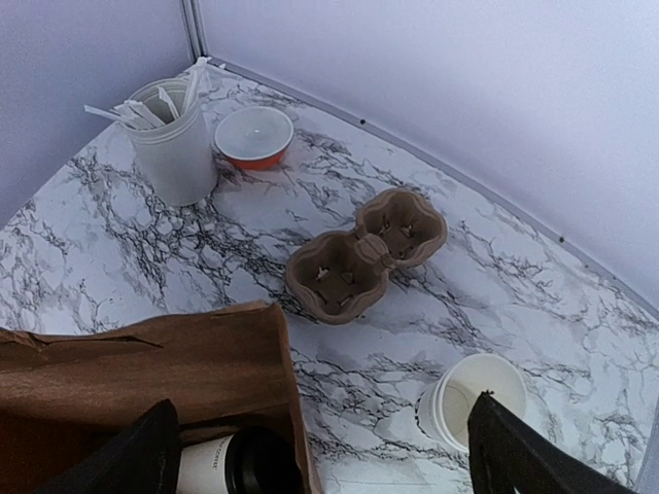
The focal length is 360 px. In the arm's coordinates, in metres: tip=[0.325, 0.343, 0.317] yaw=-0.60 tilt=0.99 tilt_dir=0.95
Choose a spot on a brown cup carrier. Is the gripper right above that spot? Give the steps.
Brown cup carrier: at (337, 275)
Where the gripper would land: (312, 433)
Error right in the picture ≈ 0.031 m
Error up in the picture ≈ 0.192 m
Picture right, in the arm's axes = (cos(yaw), sin(yaw)) = (cos(-0.60), sin(-0.60)) = (0.825, -0.565)
Picture up, in the arm's axes = (-sin(yaw), cos(yaw)) = (0.565, 0.825)
Move = error right × picture right + error up × picture up = 0.031 × (0.825, -0.565) + 0.192 × (0.565, 0.825) = (0.134, 0.141) m
New position = tip + move = (0.325, 0.343) + (0.134, 0.141) = (0.459, 0.484) m
Length of the move = √(0.134² + 0.141²) = 0.195 m
Lined up (within 0.02 m)? 0.195 ≥ 0.02, so no
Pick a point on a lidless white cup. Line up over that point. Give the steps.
Lidless white cup: at (175, 151)
Where the gripper would land: (312, 433)
Error right in the picture ≈ -0.173 m
Error up in the picture ≈ 0.306 m
Picture right, in the arm's axes = (cos(yaw), sin(yaw)) = (cos(-0.60), sin(-0.60)) = (0.825, -0.565)
Picture up, in the arm's axes = (-sin(yaw), cos(yaw)) = (0.565, 0.825)
Move = error right × picture right + error up × picture up = -0.173 × (0.825, -0.565) + 0.306 × (0.565, 0.825) = (0.030, 0.350) m
New position = tip + move = (0.325, 0.343) + (0.030, 0.350) = (0.355, 0.693) m
Length of the move = √(0.030² + 0.350²) = 0.351 m
Lined up before moving (within 0.02 m)? 0.351 ≥ 0.02, so no
